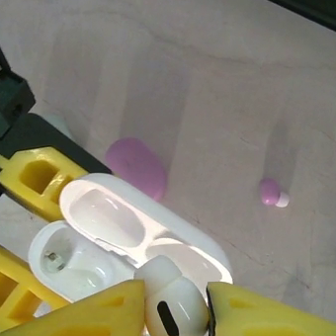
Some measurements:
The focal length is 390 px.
Would you say the white plastic earbud @ 177,308 is behind the loose pink earbud @ 269,192, depth-wise, from the camera's view? Answer: No.
Would you say the spot at 95,305 is behind the spot at 184,124, depth-wise, from the camera's view? Answer: No.
Would you say the spot at 254,142 is behind the spot at 114,253, depth-wise, from the camera's view? Answer: Yes.
Would you say the pale stone-patterned tabletop @ 274,56 is behind the spot at 320,231, depth-wise, from the camera's view? Answer: Yes.
How far into the scene is the spot at 267,175, counting from the camera? Use mm. Number only. Answer: 322
